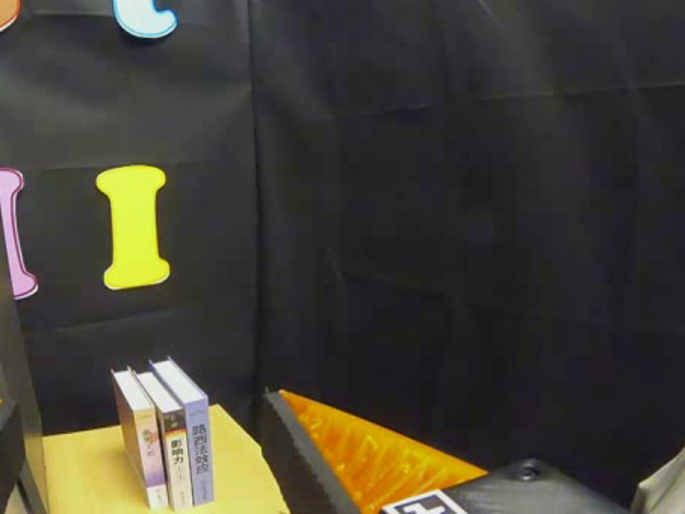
- the surface at 194,85 / the surface at 289,30 distance: 25.1 centimeters.
- the surface at 277,174 distance from lens: 103.7 centimeters.
- greater camera distance (the surface at 30,182, the surface at 289,30): The surface at 289,30.
- the surface at 53,383 z-depth: 86.1 centimeters.
- the surface at 194,85 camera range: 93.7 centimeters.
- distance between the surface at 277,174 and the surface at 118,177: 34.5 centimeters.
- the surface at 53,383 ↔ the surface at 366,179 distance: 78.6 centimeters.
- depth of the surface at 366,179: 86.5 centimeters.
